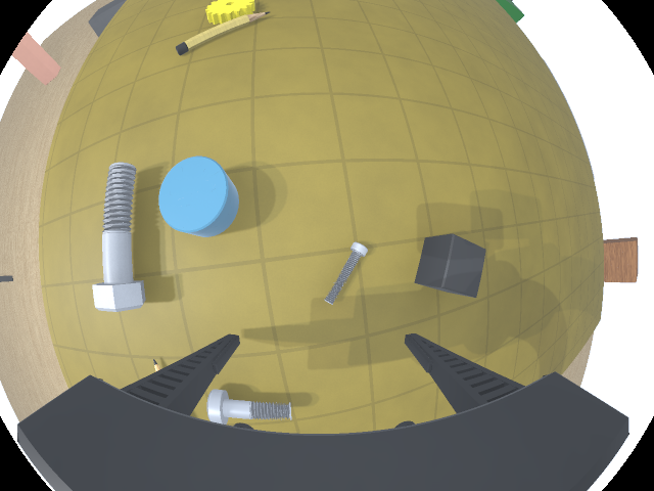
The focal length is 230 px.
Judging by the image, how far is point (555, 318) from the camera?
6.88 inches

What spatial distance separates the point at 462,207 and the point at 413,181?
4.6 centimetres

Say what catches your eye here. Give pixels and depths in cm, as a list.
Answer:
- cube (451, 265): 11.0 cm
- bolt (242, 408): 10.1 cm
- gear (229, 10): 11.3 cm
- cylinder (198, 197): 9.3 cm
- pencil (217, 32): 11.6 cm

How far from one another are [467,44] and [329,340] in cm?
36.7

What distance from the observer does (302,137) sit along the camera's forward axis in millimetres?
131

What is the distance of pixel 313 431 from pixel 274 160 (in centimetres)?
18.0

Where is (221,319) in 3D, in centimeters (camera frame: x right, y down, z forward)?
(-6.1, 4.2, 11.7)

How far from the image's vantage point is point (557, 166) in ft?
0.629

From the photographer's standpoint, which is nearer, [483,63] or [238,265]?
[238,265]

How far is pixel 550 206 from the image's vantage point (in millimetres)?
178

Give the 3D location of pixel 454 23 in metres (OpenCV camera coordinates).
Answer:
(0.180, -0.315, 0.177)

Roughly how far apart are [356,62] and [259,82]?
3.09 inches

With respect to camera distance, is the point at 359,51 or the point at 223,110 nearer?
the point at 223,110

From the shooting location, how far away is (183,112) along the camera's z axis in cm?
11.8

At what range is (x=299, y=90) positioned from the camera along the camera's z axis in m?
0.132

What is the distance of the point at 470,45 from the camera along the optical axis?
17.6 cm

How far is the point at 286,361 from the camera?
0.122 meters
